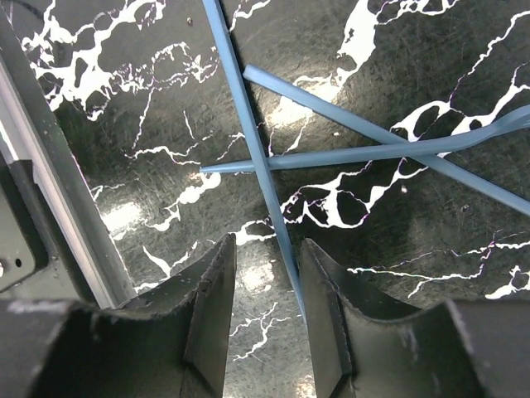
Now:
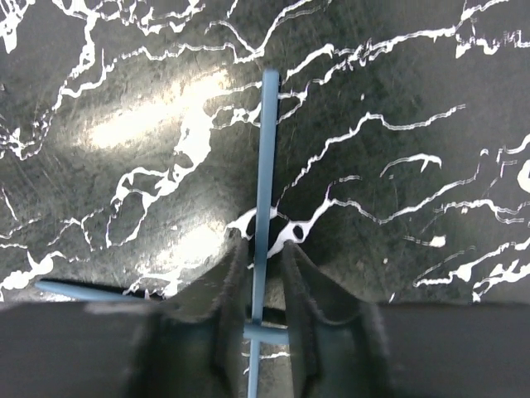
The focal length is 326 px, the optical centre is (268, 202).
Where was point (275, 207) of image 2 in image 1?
[447, 102]
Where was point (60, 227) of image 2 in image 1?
[228, 142]
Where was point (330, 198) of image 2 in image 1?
[518, 83]
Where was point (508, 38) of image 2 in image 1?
out of view
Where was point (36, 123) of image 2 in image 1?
[214, 48]
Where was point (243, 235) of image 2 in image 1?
[410, 136]
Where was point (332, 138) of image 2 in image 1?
[521, 12]
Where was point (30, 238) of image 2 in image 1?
[203, 154]
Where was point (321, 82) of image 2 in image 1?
out of view
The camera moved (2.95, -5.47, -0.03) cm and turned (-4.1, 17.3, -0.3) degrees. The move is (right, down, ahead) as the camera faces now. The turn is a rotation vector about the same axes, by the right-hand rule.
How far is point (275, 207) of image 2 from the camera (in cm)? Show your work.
Match in image 1: (447, 102)
Lens distortion: small
With the camera's turn undone = (447, 102) rotated by (4.1, -17.3, 0.3) degrees = (337, 89)
Disparity in y = 89 - 207 = -118 px
Pixels from centre = 89 - 202 = -113 px
Depth = (focal length × move down - pixels from centre × move ahead) / disparity = (326 × (-5.47) - (-113) × (-0.03)) / (-118) = (-1783.22 - 3.39) / (-118) = -1786.61 / (-118) = 15.1 cm
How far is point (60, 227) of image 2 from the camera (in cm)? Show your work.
Match in image 1: (228, 142)
Lens distortion: small
With the camera's turn undone = (228, 142) rotated by (4.1, -17.3, 0.3) degrees = (120, 110)
Disparity in y = 110 - 227 = -117 px
Pixels from centre = 110 - 202 = -92 px
Depth = (focal length × move down - pixels from centre × move ahead) / disparity = (326 × (-5.47) - (-92) × (-0.03)) / (-117) = (-1783.22 - 2.76) / (-117) = -1785.98 / (-117) = 15.3 cm
